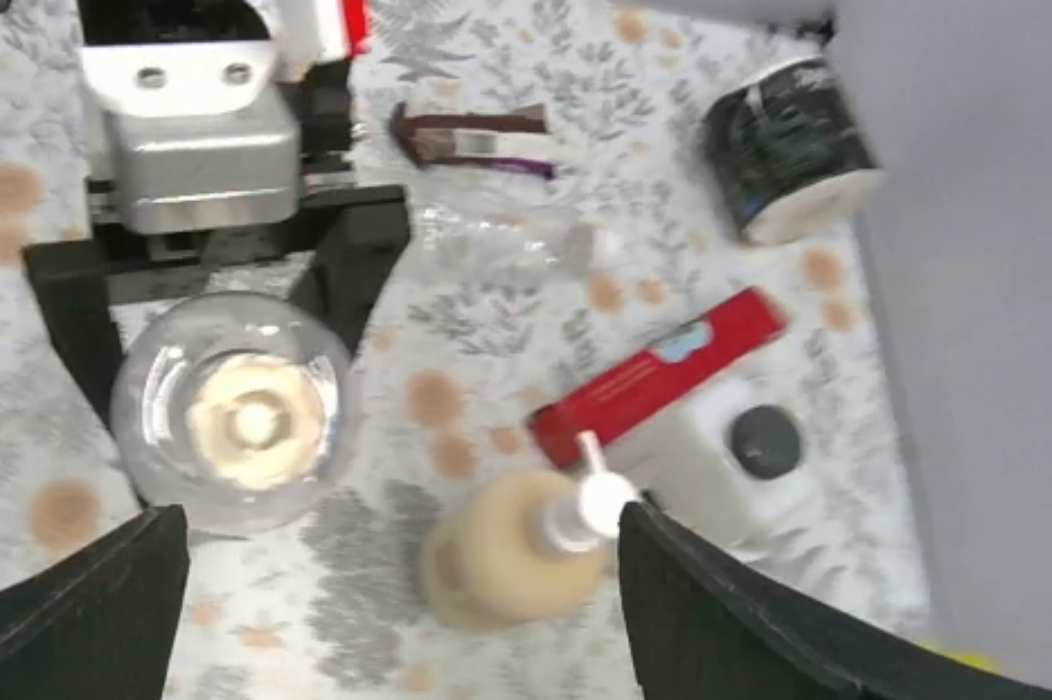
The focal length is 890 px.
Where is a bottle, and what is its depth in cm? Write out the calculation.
Position in the image: (521, 554)
Endpoints: (498, 480), (565, 613)
Apparent span = √((565 - 498)² + (613 - 480)²) = 149 px
True span ≈ 7.4 cm
Distance = focal length · true span / apparent span = 890 · 7.4 / 149 = 44.2 cm
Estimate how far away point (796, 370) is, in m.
0.669
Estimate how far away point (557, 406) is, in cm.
55.2
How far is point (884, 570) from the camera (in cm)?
63.0
